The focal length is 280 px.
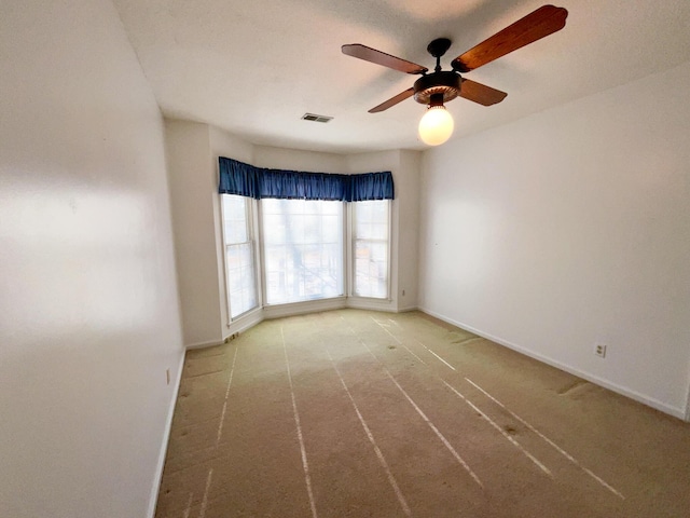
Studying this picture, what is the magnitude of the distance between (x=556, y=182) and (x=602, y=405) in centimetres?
197

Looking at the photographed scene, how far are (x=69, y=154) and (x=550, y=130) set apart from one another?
3.52 metres

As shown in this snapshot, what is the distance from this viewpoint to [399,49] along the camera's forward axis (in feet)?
5.75

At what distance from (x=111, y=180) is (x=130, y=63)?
0.97 meters

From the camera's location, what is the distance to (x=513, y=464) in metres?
1.69

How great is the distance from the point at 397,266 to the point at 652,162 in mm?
2852

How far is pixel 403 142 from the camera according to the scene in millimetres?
3793

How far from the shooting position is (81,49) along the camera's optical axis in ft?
3.21

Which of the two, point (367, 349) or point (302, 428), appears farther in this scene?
point (367, 349)

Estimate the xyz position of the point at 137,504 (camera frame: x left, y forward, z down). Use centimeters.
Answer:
(93, 123, 110)

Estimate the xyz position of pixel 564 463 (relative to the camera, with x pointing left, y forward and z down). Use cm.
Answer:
(-135, 169, 126)

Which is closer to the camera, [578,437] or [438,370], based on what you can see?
[578,437]

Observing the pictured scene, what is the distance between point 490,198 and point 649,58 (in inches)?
64.1

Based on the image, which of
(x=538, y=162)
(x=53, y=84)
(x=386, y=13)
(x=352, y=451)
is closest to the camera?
(x=53, y=84)

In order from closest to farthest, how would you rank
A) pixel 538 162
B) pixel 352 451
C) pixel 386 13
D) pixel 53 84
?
1. pixel 53 84
2. pixel 386 13
3. pixel 352 451
4. pixel 538 162

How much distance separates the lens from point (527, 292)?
3.01m

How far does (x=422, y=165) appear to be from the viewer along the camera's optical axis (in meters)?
4.31

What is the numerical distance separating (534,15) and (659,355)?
8.64ft

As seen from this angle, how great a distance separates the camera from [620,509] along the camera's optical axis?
4.67ft

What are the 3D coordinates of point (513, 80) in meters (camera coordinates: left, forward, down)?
(-1.30, 2.13, -1.38)

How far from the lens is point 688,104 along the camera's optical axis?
1923 mm

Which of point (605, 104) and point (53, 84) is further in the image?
point (605, 104)

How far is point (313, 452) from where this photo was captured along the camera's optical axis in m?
1.80
